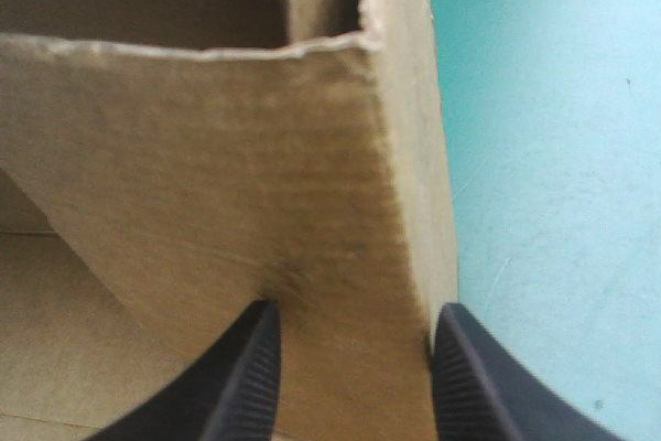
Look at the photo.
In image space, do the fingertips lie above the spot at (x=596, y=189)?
No.
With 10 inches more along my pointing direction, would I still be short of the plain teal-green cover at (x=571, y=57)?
No.
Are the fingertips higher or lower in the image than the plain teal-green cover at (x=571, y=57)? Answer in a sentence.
In the image, the fingertips appear lower than the plain teal-green cover at (x=571, y=57).
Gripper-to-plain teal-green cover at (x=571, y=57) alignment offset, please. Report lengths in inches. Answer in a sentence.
Shift it 4.9 inches to the right and 1.5 inches up.
